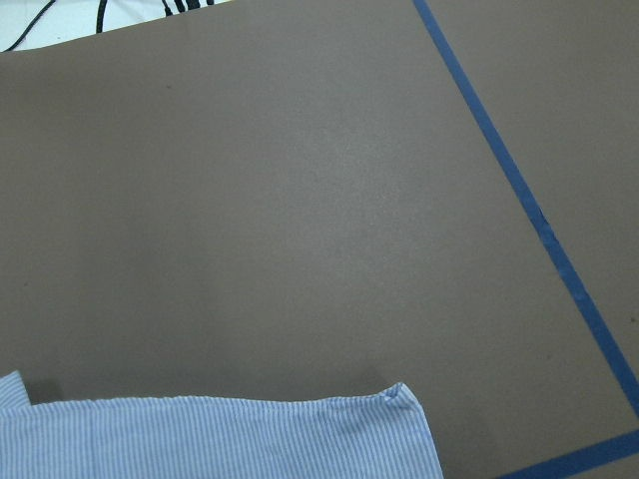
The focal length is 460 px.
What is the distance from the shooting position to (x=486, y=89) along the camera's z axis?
1.120 feet

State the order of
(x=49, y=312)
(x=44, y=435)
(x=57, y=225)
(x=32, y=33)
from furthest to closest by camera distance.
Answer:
(x=32, y=33), (x=57, y=225), (x=49, y=312), (x=44, y=435)

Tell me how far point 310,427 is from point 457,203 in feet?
0.545

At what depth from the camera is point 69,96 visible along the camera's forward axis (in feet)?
1.182

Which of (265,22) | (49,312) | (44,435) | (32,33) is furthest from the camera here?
(32,33)

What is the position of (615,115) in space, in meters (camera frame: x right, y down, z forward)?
(0.208, -0.087, 0.325)

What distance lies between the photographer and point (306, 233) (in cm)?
29.9

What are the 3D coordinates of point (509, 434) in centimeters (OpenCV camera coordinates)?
(9.9, 10.3, 24.2)

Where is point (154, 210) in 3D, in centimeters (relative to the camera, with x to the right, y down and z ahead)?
(-11.3, -1.9, 31.3)

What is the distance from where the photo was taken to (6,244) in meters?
0.307

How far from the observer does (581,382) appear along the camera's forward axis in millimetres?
251

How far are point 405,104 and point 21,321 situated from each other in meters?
0.294

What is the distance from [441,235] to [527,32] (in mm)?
196

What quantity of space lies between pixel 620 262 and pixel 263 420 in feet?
0.755

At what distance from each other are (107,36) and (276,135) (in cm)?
18.3

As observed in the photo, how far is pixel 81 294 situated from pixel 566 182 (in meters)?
0.321

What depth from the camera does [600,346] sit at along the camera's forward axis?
25.8 centimetres

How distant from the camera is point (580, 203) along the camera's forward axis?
297 millimetres

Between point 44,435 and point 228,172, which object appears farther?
point 228,172

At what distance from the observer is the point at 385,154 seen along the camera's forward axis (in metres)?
0.322

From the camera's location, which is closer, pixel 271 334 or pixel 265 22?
pixel 271 334

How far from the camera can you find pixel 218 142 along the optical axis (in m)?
0.334

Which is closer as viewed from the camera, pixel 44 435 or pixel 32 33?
pixel 44 435
